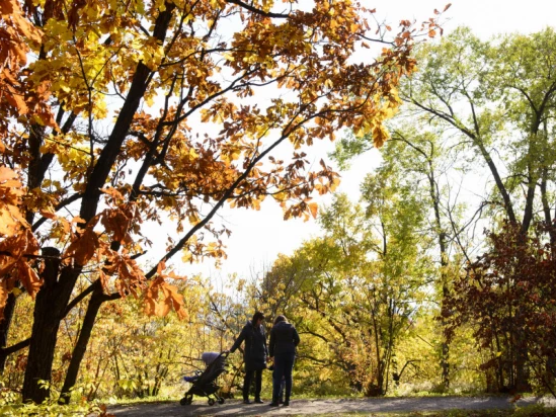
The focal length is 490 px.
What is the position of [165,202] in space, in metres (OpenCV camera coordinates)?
(-1.13, -0.06, 4.95)

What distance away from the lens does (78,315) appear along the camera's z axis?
38.0ft

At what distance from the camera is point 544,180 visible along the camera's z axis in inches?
611

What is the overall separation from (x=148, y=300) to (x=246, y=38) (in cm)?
306

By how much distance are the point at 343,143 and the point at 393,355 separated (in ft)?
30.0

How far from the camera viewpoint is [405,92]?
19.0m

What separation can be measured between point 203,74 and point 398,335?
34.1ft

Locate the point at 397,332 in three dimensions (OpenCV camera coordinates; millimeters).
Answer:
(3035, 3149, 12372)

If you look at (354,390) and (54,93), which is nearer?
(54,93)

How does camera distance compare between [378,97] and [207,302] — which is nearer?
[378,97]

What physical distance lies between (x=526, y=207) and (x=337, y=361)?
813 centimetres

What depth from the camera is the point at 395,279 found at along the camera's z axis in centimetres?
1223

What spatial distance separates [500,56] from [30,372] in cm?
1804

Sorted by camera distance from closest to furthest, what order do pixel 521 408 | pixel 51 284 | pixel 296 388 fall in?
pixel 51 284
pixel 521 408
pixel 296 388

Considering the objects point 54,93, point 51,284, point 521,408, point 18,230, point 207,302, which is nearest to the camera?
point 18,230

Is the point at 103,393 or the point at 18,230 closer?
the point at 18,230

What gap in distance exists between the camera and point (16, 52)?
222 centimetres

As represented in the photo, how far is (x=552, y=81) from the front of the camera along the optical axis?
15.8m

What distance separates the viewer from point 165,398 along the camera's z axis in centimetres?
1151

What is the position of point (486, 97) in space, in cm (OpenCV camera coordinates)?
(748, -398, 1745)

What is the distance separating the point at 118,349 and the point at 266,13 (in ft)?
33.8

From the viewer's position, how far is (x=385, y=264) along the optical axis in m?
12.4

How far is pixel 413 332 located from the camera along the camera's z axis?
15.6 m
